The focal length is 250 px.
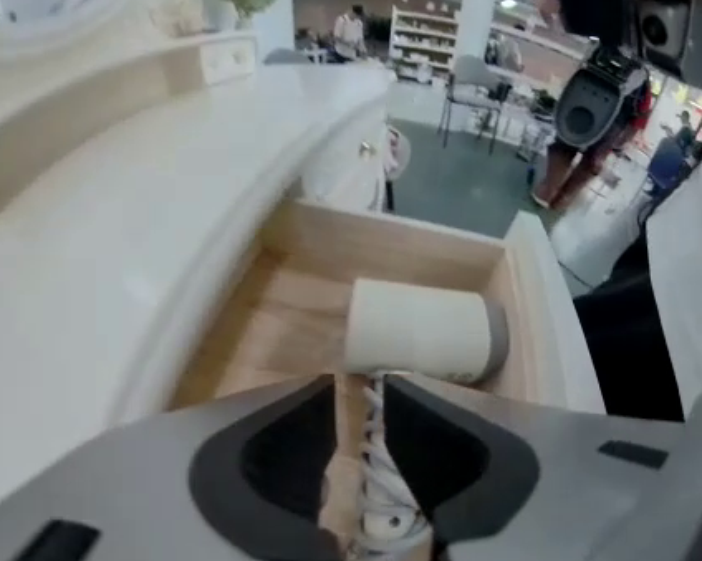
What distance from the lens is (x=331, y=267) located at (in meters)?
0.27

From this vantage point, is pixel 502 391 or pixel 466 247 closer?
pixel 502 391

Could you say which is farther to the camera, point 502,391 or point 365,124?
point 365,124

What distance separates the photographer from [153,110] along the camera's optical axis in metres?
0.28

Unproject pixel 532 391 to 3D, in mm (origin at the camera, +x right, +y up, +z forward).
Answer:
(120, -77, 140)

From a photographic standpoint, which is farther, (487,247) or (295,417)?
(487,247)

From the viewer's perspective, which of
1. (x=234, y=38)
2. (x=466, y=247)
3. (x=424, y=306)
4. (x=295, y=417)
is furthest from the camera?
(x=234, y=38)

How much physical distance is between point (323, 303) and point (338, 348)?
50 millimetres

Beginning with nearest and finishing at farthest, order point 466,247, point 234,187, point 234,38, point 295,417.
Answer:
point 295,417 → point 234,187 → point 466,247 → point 234,38

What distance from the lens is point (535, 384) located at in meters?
0.14

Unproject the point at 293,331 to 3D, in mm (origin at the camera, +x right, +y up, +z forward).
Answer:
(-54, -49, 236)

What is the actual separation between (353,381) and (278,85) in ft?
1.49

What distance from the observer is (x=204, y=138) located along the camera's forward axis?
202 millimetres

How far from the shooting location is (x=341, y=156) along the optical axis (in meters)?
0.32

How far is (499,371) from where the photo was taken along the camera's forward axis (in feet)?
0.60

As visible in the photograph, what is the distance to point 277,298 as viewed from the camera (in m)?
0.26

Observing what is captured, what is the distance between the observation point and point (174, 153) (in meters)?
0.18

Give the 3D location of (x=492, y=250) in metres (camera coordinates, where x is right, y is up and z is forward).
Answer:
(0.130, 0.026, 0.210)

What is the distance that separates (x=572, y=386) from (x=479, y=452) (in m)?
0.11

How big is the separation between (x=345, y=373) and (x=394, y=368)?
55 mm

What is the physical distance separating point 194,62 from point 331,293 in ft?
1.56

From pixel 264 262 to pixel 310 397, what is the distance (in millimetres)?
221

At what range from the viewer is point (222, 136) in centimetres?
20.4
